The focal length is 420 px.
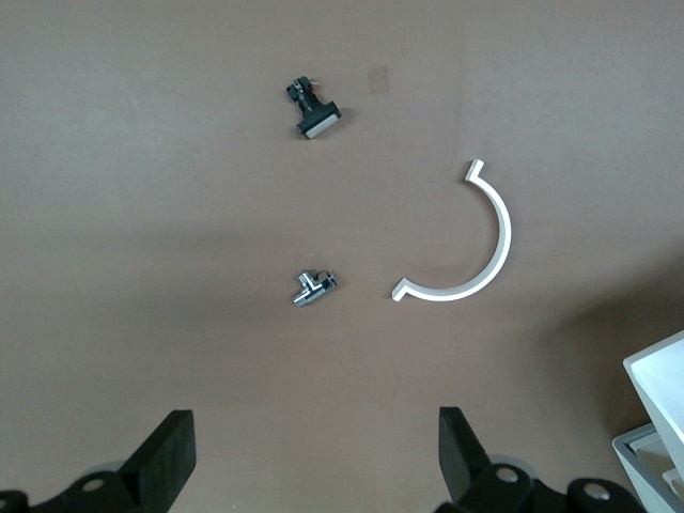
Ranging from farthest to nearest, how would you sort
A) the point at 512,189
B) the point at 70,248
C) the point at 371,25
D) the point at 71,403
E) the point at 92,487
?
the point at 71,403 → the point at 70,248 → the point at 512,189 → the point at 371,25 → the point at 92,487

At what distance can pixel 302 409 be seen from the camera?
579 millimetres

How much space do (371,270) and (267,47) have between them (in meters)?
0.291

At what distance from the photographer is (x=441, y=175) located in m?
0.496

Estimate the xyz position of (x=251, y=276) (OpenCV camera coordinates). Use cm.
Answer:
(-12.2, 2.0, 53.9)

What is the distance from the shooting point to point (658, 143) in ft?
1.554

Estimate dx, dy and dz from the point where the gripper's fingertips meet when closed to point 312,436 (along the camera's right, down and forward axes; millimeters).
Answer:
(-36, 187, 423)

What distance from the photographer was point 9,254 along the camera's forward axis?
0.551m

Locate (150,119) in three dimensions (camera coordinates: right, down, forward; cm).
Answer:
(-23.8, -17.3, 50.1)

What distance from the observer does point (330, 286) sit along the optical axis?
52.4 cm

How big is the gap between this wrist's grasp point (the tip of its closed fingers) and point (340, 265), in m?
0.369

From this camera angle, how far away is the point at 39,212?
536 millimetres

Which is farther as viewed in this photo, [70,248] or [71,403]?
[71,403]

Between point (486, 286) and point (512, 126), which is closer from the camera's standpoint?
point (512, 126)

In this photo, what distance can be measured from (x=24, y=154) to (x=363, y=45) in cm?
44.5

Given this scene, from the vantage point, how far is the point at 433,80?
47.2 cm

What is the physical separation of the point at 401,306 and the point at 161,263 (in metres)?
0.318

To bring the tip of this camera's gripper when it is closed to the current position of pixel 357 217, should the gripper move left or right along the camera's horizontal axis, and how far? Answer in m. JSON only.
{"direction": "right", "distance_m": 0.025}

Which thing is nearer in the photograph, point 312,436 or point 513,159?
point 513,159

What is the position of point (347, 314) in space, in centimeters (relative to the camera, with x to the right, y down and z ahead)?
(0.3, 7.0, 54.3)

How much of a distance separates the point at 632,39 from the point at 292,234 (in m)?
0.441

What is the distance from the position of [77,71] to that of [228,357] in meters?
0.402

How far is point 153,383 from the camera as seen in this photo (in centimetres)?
58.2

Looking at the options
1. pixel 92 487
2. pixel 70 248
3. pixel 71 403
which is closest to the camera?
pixel 92 487

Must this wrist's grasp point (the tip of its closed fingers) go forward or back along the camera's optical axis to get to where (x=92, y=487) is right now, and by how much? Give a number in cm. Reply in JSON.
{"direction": "back", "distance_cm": 6.3}

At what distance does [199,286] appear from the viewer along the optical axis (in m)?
0.546

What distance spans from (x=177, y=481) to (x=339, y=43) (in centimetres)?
46.6
